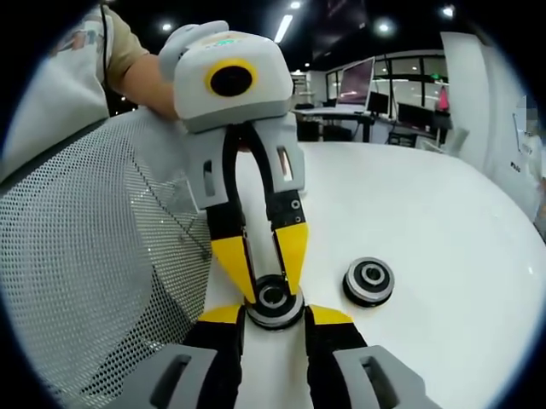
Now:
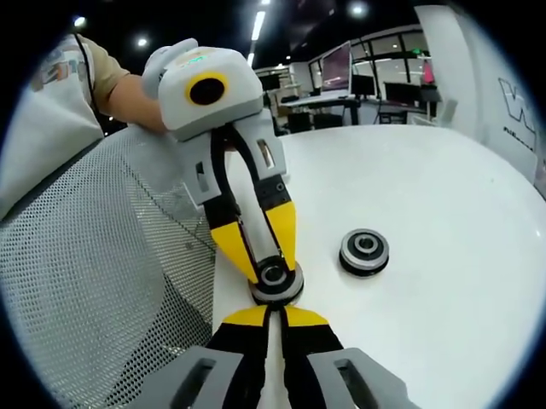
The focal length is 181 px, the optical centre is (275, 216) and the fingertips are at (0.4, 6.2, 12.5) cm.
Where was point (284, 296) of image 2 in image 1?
[281, 320]
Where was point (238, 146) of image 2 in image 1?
[254, 150]
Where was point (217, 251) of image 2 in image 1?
[213, 259]
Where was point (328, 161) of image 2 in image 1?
[340, 177]
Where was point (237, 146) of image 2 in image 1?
[253, 149]
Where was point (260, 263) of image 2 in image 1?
[259, 281]
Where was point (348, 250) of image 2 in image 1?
[354, 277]
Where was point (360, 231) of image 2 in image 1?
[368, 259]
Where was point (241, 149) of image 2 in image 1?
[257, 153]
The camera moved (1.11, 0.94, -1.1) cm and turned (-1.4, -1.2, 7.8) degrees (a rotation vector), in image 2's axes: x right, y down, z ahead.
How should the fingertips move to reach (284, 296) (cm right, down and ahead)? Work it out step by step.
Same point in image 1: (281, 320)
Lens distortion: too large to triangulate
Depth by eye: about 11.5 cm
Right of the camera: about 0.6 cm
Down from the camera: about 5.5 cm
Offset = (right, down, depth) - fingertips = (0.6, 5.5, 11.5) - (0.4, 6.2, 12.5) = (0.2, -0.7, -1.0) cm
Between the fingers? yes
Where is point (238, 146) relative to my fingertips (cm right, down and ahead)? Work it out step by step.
Same point in image 1: (254, 150)
Lens distortion: too large to triangulate
Depth by eye: about 13.7 cm
Right of the camera: about -3.0 cm
Down from the camera: about -5.7 cm
Offset = (right, down, depth) - fingertips = (-3.0, -5.7, 13.7) - (0.4, 6.2, 12.5) = (-3.4, -11.9, 1.2) cm
Between the fingers? no
